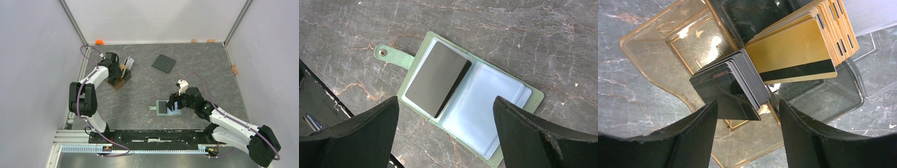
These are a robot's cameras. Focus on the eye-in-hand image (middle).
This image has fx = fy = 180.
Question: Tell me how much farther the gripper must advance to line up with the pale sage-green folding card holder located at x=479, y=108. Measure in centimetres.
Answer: Estimated 2.5 cm.

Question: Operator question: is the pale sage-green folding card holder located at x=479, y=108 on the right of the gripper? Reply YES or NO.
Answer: YES.

